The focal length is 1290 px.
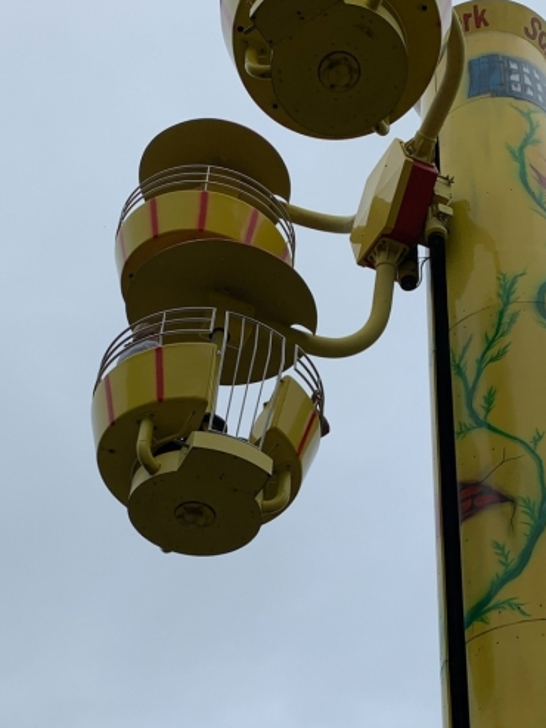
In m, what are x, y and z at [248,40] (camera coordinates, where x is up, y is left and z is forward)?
(2.46, 0.18, 10.19)

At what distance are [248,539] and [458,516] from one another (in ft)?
6.54

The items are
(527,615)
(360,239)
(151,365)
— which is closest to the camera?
(527,615)

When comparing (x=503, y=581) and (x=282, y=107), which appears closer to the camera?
(x=503, y=581)

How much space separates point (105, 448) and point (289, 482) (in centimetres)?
141

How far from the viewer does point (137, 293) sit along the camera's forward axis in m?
10.7

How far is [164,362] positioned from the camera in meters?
9.11

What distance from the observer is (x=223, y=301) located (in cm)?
1041

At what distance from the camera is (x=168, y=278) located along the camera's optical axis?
34.3 feet

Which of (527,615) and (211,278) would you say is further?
(211,278)

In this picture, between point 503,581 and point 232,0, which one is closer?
point 503,581

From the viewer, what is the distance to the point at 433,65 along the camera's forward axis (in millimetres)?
9761

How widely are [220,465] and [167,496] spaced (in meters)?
0.51

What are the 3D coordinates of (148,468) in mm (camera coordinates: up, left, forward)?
(-739, 878, 9105)

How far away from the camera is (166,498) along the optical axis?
9.24m

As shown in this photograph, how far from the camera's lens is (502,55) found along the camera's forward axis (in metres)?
11.1

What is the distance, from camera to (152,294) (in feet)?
34.7

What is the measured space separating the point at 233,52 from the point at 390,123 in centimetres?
142

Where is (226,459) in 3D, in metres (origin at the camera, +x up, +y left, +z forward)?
(-0.67, 0.32, 8.97)

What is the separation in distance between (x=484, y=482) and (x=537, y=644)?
1261mm

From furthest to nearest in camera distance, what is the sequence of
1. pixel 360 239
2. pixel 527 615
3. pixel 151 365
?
1. pixel 360 239
2. pixel 151 365
3. pixel 527 615

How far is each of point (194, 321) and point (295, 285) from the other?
897 millimetres

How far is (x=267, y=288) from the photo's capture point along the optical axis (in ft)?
34.4
